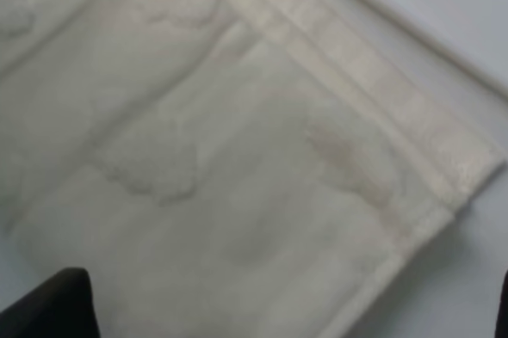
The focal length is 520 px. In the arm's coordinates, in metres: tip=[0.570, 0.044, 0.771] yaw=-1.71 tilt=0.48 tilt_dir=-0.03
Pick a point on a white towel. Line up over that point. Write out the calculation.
White towel: pixel (242, 187)
Spot straight below the gripper: (297, 258)
Offset right in the image ≈ -0.018 m
Offset up in the image ≈ 0.024 m
Image right, in the arm's axes = (cos(yaw), sin(yaw)) = (cos(-1.71), sin(-1.71)) = (-0.139, -0.990)
Image up, in the arm's axes = (-sin(yaw), cos(yaw)) = (0.990, -0.139)
Move = offset right × image right + offset up × image up = -0.018 × (-0.139, -0.990) + 0.024 × (0.990, -0.139) = (0.026, 0.014) m
Goal = tip + move = (0.570, 0.044) + (0.026, 0.014) = (0.596, 0.058) m
Length of the move = √(0.026² + 0.014²) = 0.030 m
Lined up before the move (within 0.02 m)? 0.030 ≥ 0.02, so no
